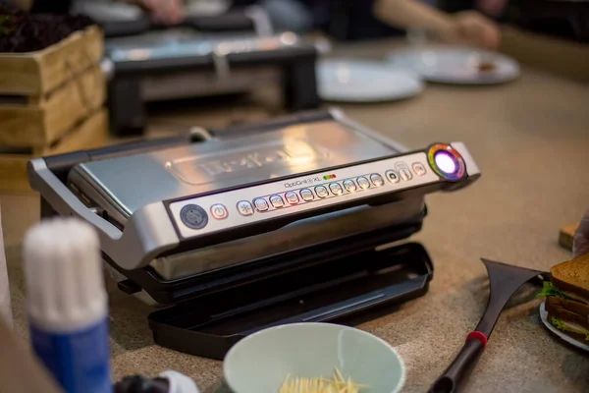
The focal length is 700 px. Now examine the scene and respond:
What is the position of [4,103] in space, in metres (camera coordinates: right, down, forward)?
(-0.38, -0.12, 0.91)

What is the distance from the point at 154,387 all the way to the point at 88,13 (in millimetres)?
1134

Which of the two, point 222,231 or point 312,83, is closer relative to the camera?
point 222,231

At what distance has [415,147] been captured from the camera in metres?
1.19

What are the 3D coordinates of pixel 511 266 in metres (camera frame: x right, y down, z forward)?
(0.24, 0.08, 0.77)

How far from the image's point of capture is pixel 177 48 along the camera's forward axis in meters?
1.26

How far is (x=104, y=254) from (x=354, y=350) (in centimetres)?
25

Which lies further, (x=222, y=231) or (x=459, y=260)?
(x=459, y=260)

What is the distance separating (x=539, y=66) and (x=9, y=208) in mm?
1372

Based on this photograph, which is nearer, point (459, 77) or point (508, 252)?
point (508, 252)

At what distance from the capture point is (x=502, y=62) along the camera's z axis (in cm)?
170

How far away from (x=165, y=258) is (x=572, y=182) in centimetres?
75

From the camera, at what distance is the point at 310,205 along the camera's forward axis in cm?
63

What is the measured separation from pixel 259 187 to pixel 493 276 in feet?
0.96

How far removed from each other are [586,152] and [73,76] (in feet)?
2.85

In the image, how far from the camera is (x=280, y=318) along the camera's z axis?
680 millimetres

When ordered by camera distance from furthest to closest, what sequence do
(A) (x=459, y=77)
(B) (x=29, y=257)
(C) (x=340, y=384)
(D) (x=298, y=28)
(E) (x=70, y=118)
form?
(D) (x=298, y=28)
(A) (x=459, y=77)
(E) (x=70, y=118)
(C) (x=340, y=384)
(B) (x=29, y=257)

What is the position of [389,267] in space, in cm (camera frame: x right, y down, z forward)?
(11, 8, 78)

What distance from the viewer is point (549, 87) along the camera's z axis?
62.9 inches

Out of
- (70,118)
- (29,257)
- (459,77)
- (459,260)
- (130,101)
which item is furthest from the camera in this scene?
(459,77)

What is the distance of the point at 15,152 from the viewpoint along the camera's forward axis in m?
0.95

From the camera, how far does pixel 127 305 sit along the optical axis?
28.9 inches

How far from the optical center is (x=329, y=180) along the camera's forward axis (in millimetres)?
659
